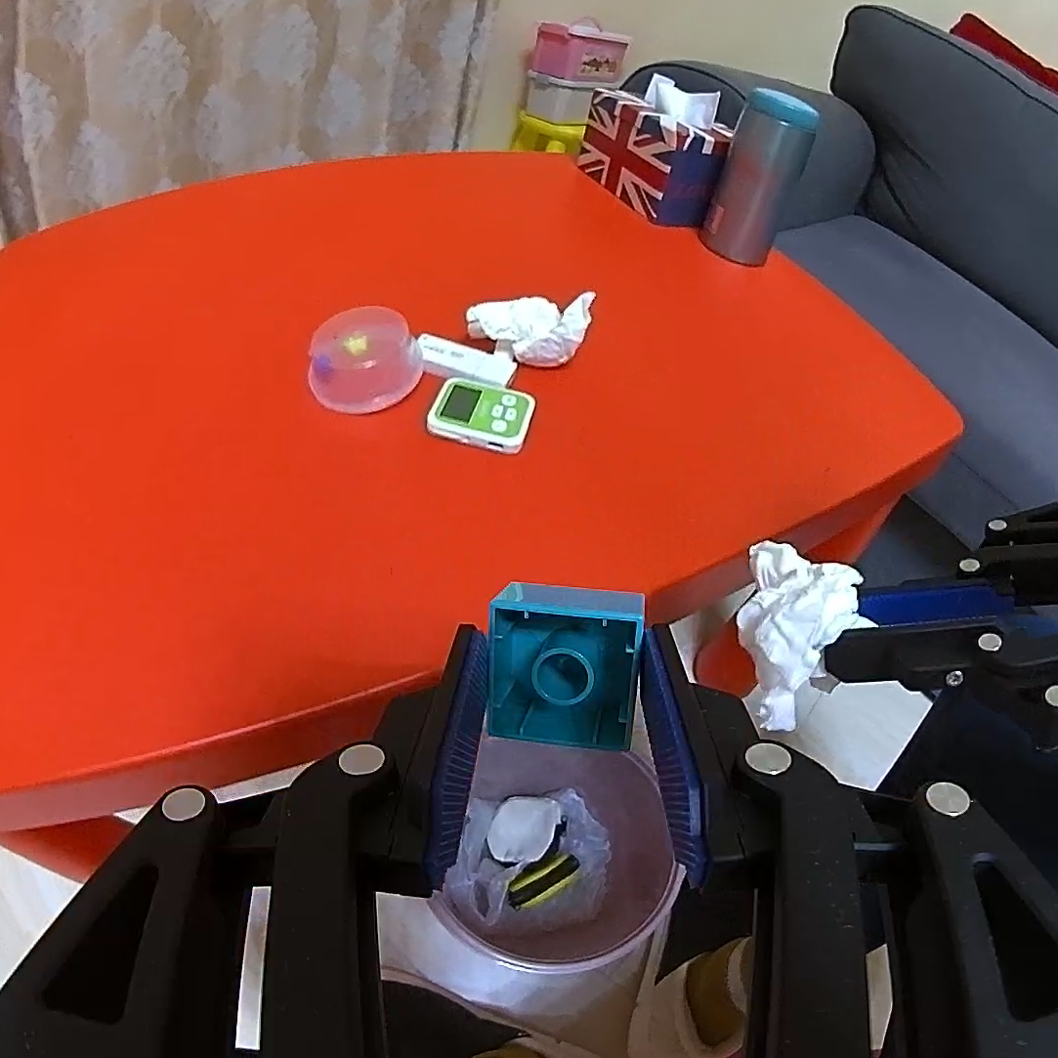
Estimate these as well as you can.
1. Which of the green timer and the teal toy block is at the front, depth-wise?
the teal toy block
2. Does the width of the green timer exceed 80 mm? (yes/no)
no
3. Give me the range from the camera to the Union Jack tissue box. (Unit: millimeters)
480 mm
